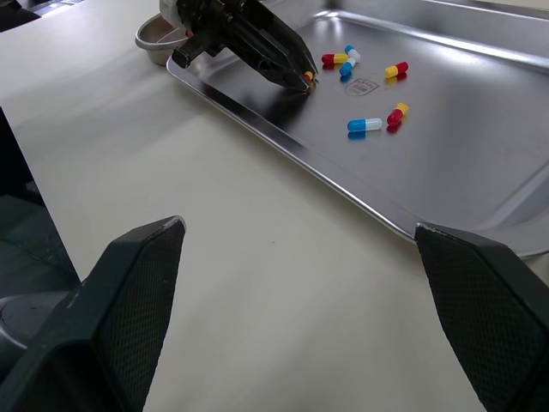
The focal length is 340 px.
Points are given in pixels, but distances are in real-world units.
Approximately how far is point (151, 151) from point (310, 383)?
0.654 feet

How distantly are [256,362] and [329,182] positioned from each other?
0.09 meters

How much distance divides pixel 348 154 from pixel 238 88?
5.00 inches

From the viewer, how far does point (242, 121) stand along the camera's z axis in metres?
0.22

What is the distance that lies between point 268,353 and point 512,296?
99 mm

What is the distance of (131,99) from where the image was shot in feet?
1.04

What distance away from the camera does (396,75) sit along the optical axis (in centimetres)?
25.5

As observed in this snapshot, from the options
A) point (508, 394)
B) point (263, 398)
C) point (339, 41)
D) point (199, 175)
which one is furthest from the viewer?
point (339, 41)

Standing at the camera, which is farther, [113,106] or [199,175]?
[113,106]

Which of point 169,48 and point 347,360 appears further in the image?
point 169,48

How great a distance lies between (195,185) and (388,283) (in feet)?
0.44

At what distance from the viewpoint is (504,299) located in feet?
0.21

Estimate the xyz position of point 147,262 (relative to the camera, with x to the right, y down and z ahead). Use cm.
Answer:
(-2.8, 1.2, 7.3)

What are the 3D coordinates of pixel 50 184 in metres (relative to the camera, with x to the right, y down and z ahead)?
(-0.168, -0.018, 0.248)

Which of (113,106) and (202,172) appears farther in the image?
(113,106)

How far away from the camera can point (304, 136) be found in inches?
8.95

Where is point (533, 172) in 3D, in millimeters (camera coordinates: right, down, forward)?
(140, -20, 178)

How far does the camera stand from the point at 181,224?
10.0 cm

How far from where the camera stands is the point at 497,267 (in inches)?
2.68

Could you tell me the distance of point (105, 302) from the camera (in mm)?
59

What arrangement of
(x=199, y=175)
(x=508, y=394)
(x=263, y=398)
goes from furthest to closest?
1. (x=199, y=175)
2. (x=263, y=398)
3. (x=508, y=394)

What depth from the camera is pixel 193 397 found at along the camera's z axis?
0.12 metres

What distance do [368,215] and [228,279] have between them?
79mm
